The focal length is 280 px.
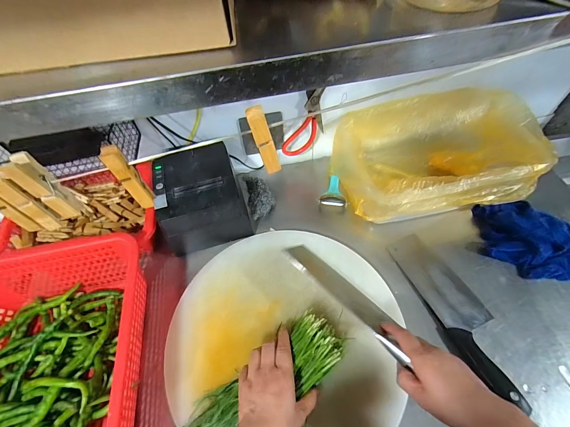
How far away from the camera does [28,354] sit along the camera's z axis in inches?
16.88

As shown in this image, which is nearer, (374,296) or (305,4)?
(305,4)

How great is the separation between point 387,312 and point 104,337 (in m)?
0.443

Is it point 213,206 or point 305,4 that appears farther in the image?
point 213,206

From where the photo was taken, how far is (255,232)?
0.575 m

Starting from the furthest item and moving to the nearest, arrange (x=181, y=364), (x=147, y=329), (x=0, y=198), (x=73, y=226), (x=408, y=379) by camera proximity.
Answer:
(x=73, y=226)
(x=147, y=329)
(x=181, y=364)
(x=408, y=379)
(x=0, y=198)

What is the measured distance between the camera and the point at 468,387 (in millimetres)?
294

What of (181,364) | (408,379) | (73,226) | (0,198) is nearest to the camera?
(0,198)

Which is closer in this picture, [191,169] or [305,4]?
[305,4]

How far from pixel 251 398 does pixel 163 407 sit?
0.555 feet

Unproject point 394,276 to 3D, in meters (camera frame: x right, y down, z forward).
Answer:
(0.196, 0.112, 0.505)

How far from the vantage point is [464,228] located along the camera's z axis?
1.796ft

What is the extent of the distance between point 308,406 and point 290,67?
0.385 meters

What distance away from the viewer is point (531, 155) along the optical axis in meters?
0.513

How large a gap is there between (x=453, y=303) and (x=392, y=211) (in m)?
0.180

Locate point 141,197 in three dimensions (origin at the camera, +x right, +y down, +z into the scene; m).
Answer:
(-0.120, -0.013, 0.238)

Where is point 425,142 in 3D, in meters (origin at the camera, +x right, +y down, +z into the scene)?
(0.304, -0.153, 0.612)

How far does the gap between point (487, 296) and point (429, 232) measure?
0.138 m

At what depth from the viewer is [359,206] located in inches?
21.32

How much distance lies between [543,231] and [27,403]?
0.837m

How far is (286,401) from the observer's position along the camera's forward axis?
1.105ft

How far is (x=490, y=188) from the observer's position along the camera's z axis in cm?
49.9

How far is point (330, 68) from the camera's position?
0.192 m
